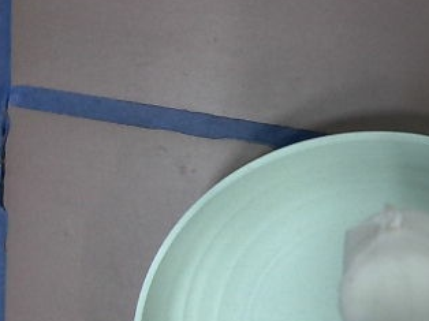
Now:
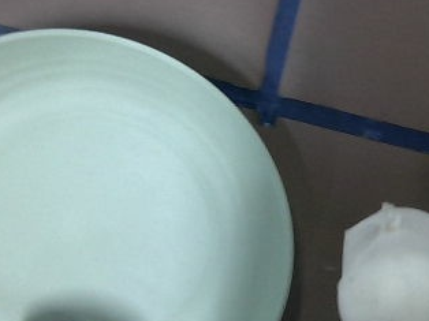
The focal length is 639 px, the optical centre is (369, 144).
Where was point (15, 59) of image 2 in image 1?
[291, 168]
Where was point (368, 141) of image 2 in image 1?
out of view
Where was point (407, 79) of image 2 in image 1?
out of view
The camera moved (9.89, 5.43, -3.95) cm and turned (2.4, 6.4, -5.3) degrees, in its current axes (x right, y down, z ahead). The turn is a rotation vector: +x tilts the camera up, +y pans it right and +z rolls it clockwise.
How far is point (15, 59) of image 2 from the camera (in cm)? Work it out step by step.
In image 1: (291, 168)
Lens distortion: small
Corrected for the turn = (291, 168) rotated by (-2.4, -6.4, 5.3) degrees = (214, 185)
Parallax in x = 214 − 15 = 199 px
Pixels from centre = 214 − 369 = -155 px
Depth = (focal length × move right − pixels from centre × move ahead) / parallax = (639 × 9.89 − (-155) × (-3.95)) / 199 = (6319.71 − 612.25) / 199 = 5707.46 / 199 = 28.7 cm
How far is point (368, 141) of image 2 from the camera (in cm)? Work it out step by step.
In image 1: out of view, so can't triangulate
Depth by eye ≈ 30.7 cm
